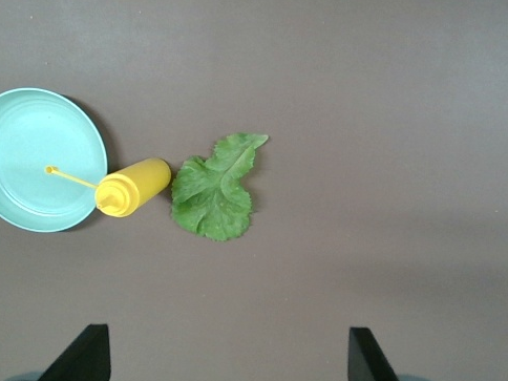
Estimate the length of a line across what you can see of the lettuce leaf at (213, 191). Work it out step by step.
Actual span ≈ 14.0 cm
Opposite edges: (204, 235), (225, 138)
Span in pixels = √((225 - 204)² + (235 - 138)²) = 99 px
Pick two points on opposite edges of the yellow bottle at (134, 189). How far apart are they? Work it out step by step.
Actual span ≈ 4.4 cm
Opposite edges: (120, 170), (144, 202)
Span in pixels = √((144 - 120)² + (202 - 170)²) = 40 px
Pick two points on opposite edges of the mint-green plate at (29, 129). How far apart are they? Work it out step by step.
Actual span ≈ 19.7 cm
Opposite edges: (13, 224), (57, 93)
Span in pixels = √((57 - 13)² + (224 - 93)²) = 138 px
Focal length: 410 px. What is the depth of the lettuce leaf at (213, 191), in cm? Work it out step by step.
Depth = focal length × actual span / span in pixels = 410 × 14.0 / 99 = 58.0 cm
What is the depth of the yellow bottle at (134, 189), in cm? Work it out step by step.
Depth = focal length × actual span / span in pixels = 410 × 4.4 / 40 = 45.1 cm
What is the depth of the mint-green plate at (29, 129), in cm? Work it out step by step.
Depth = focal length × actual span / span in pixels = 410 × 19.7 / 138 = 58.5 cm
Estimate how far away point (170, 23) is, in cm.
52.5
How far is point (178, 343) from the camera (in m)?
0.617
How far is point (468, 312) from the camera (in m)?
0.578
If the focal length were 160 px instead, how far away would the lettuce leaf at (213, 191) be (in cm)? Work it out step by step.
Depth = focal length × actual span / span in pixels = 160 × 14.0 / 99 = 22.6 cm
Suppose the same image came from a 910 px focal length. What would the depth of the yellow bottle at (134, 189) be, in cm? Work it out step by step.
Depth = focal length × actual span / span in pixels = 910 × 4.4 / 40 = 100.1 cm
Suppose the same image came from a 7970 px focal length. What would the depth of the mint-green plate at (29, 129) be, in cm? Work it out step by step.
Depth = focal length × actual span / span in pixels = 7970 × 19.7 / 138 = 1137.7 cm
